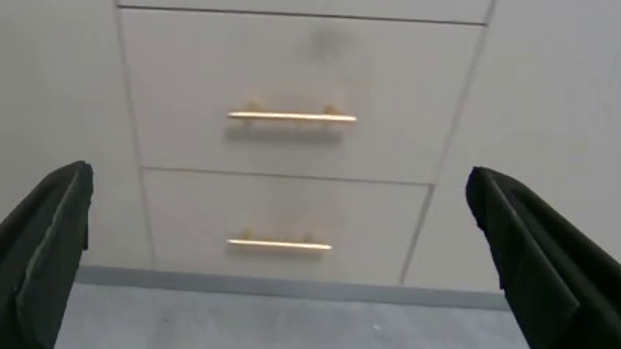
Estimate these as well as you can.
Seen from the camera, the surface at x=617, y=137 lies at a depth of 71 centimetres.
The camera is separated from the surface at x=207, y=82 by 62 centimetres.
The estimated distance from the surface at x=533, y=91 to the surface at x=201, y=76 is 42 centimetres.
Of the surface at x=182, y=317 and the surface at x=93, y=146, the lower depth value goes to the surface at x=93, y=146.
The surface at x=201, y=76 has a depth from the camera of 61 centimetres.
